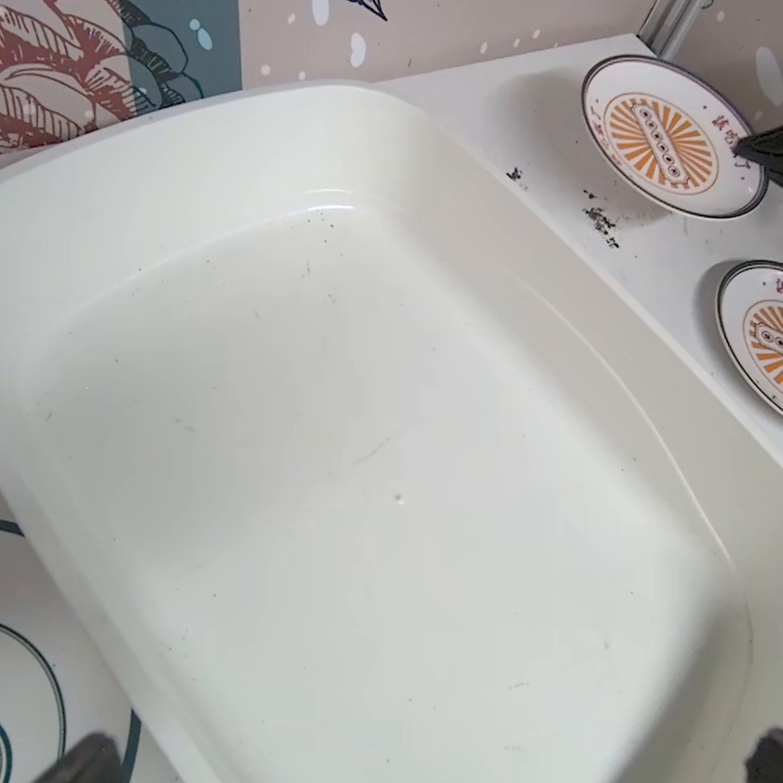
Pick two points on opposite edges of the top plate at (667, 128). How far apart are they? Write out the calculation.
Real size ≈ 19.2 cm
Edges: (596, 65), (751, 209)
Apparent size = √((751 - 596)² + (209 - 65)²) = 212 px
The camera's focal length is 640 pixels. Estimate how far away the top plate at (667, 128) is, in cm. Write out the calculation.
Depth = focal length × real size / apparent size = 640 × 19.2 / 212 = 58.0 cm
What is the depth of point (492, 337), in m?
0.460
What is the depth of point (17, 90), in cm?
42.1
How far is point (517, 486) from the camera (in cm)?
41.0
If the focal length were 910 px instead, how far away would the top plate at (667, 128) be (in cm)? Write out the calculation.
Depth = focal length × real size / apparent size = 910 × 19.2 / 212 = 82.4 cm
